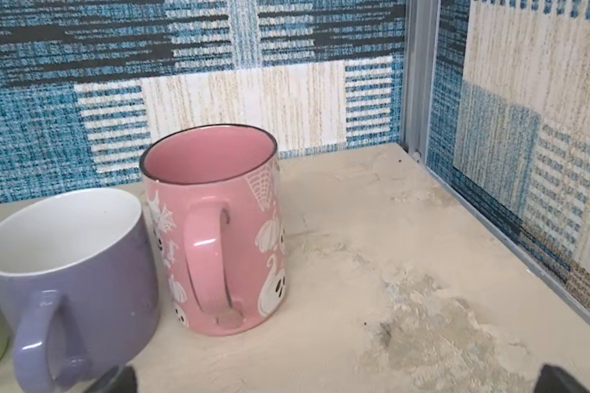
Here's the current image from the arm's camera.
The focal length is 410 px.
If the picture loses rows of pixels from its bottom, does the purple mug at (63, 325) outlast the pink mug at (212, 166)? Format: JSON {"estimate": "no"}
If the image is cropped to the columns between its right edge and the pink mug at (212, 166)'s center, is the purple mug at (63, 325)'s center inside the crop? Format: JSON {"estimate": "no"}
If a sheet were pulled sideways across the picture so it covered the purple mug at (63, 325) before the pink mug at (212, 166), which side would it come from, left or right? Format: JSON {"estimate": "left"}
